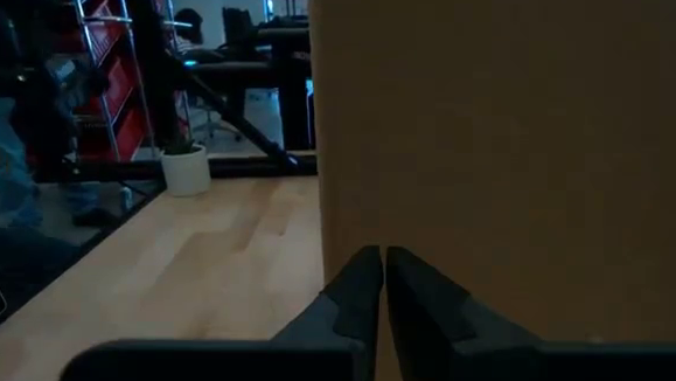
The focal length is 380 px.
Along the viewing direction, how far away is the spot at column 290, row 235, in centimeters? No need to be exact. 54 centimeters
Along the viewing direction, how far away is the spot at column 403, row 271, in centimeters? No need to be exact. 8 centimeters
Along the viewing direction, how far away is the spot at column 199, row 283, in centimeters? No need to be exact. 43 centimeters
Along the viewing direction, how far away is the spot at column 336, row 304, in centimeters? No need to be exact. 7 centimeters
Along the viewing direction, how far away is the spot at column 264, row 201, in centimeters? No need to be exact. 67 centimeters
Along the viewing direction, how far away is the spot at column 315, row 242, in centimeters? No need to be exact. 52 centimeters
